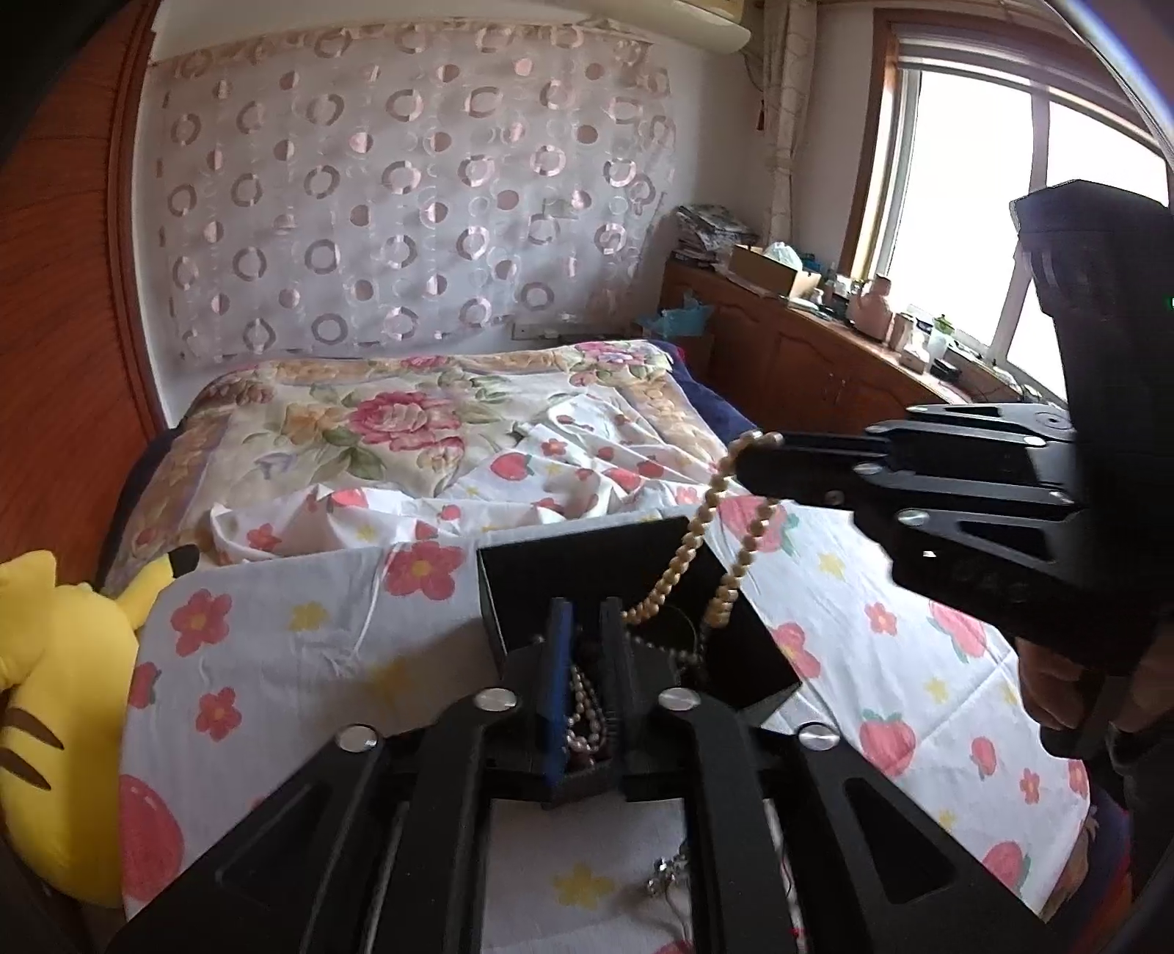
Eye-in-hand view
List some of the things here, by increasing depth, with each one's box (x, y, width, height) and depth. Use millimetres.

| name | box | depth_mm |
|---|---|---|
| silver jewelry | [644, 841, 44, 57] | 147 |
| silver jewelry | [566, 663, 41, 101] | 207 |
| black box | [478, 517, 321, 207] | 219 |
| floral blanket | [106, 341, 617, 251] | 917 |
| pink vase | [847, 277, 46, 64] | 1322 |
| wooden cabinet | [661, 263, 304, 171] | 1535 |
| cardboard box | [728, 246, 71, 50] | 1580 |
| blue plastic bag | [639, 293, 75, 47] | 1760 |
| stack of papers | [673, 205, 86, 61] | 1796 |

